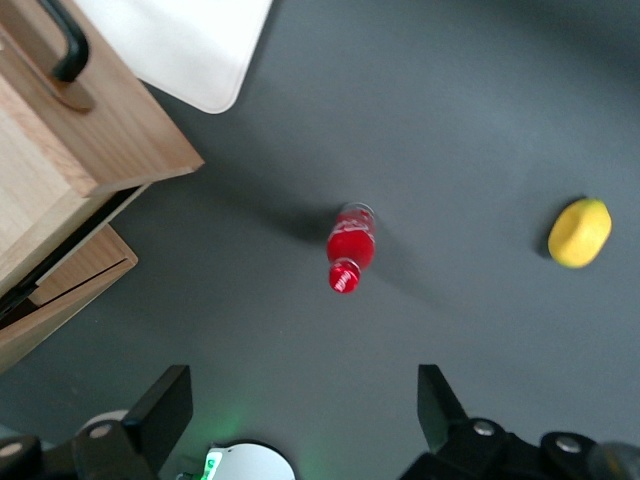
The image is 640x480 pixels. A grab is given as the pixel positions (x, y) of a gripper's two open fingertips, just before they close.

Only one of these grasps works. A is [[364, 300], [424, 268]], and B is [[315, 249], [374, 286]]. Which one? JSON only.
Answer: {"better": "B", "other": "misses"}

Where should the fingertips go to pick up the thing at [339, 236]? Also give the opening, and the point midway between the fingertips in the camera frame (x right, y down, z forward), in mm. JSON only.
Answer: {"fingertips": [[322, 256], [372, 267]], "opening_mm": 50, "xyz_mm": [22, 21, 376]}

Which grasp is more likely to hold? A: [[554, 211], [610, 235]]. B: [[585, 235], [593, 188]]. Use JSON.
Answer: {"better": "A", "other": "finger_hits_object"}

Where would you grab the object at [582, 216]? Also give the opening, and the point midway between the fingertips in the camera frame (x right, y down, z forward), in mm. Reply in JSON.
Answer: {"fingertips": [[540, 230], [614, 230]], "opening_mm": 85, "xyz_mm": [312, -12, 473]}

